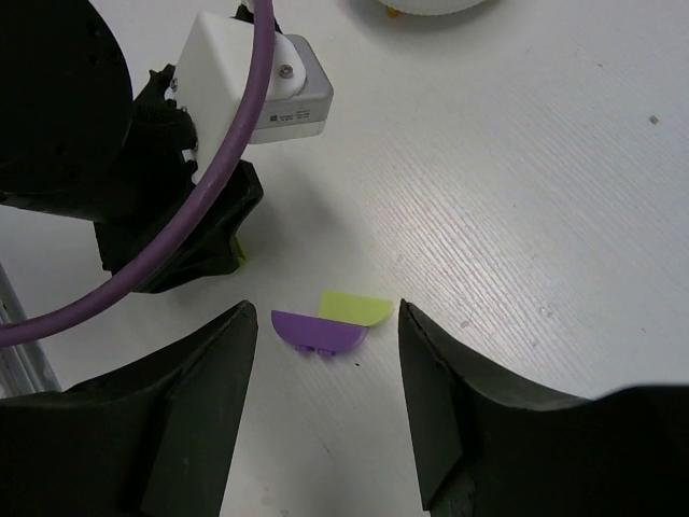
**Question:** 46 mm of clearance, enough for the lime brick at x=355, y=307?
**Answer:** Yes

**Question:** Find the distance between the lime brick at x=355, y=307 and the camera.
**Answer:** Around 276 mm

**Question:** camera to the purple brick at x=320, y=330 distance pls
**Answer:** Around 277 mm

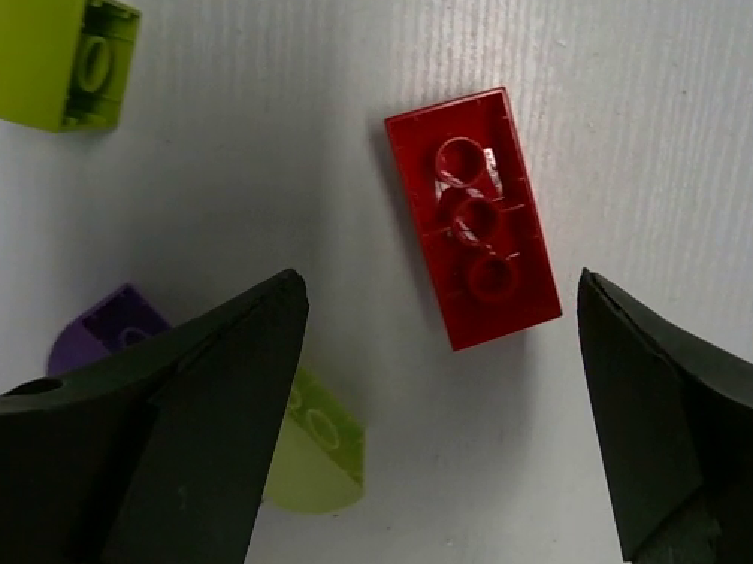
**Question:** 20 mm of clearance, enough for the red brick at x=472, y=218?
**Answer:** No

**Question:** Find the distance between the red brick at x=472, y=218 and the camera.
**Answer:** Around 154 mm

